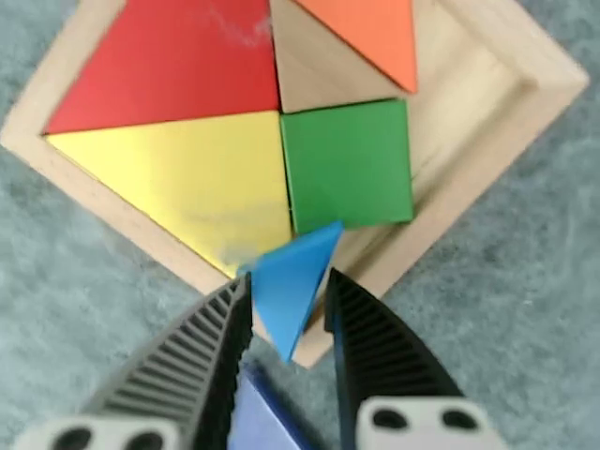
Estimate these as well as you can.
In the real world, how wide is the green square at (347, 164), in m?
0.036 m.
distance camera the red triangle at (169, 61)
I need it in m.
0.117 m.
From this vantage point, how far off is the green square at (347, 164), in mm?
123 mm.
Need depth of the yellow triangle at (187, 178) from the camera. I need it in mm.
126 mm.
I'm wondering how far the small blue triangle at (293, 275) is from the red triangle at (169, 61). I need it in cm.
6.9 cm.
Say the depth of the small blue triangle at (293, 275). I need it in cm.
12.1 cm.
